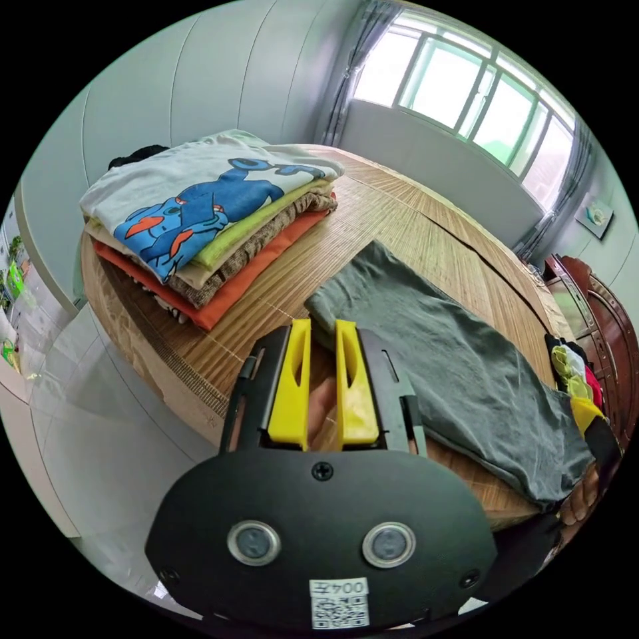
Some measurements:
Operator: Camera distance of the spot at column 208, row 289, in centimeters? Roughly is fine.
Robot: 17 cm
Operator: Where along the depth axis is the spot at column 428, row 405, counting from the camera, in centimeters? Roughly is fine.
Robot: 19 cm
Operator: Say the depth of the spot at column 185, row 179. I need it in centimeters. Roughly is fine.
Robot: 15 cm
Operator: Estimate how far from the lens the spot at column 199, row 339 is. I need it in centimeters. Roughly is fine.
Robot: 18 cm
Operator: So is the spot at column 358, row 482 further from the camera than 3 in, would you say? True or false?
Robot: false
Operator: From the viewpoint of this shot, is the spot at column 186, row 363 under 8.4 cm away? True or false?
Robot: false
